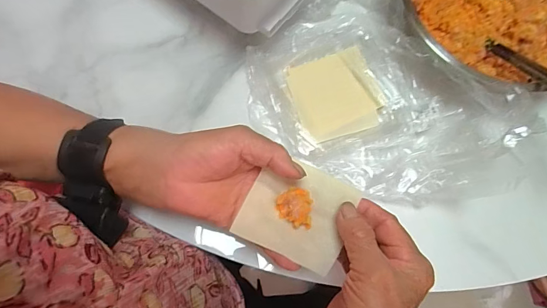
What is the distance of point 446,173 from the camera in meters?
0.335

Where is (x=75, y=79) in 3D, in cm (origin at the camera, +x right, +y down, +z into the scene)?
(-21.5, -8.1, 38.7)

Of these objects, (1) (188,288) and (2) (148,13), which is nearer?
(1) (188,288)

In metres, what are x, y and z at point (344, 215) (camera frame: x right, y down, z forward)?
(0.053, 0.045, 0.264)

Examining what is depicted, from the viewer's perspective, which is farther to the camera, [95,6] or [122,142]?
[95,6]

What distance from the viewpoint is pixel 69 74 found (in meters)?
0.389

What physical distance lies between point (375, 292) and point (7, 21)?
47.3 centimetres

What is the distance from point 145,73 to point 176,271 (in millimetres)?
226

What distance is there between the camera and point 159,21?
417mm

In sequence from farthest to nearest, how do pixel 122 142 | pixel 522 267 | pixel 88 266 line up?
pixel 522 267, pixel 122 142, pixel 88 266

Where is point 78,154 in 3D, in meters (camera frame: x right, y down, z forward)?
(-0.146, 0.001, 0.268)

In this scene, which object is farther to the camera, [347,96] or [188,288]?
[347,96]

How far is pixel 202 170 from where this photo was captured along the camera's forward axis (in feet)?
0.873

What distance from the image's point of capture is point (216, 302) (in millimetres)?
320

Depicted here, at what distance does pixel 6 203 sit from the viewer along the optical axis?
0.213 metres

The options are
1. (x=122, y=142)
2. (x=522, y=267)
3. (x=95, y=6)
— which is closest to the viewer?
(x=122, y=142)

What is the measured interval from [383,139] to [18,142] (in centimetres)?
32.9

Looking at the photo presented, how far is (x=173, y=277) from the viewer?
276mm

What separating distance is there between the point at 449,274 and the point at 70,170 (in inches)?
14.37

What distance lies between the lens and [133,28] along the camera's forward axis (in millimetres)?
414

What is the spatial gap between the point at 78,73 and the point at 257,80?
0.195 m

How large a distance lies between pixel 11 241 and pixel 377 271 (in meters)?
0.212

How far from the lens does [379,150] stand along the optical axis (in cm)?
38.0
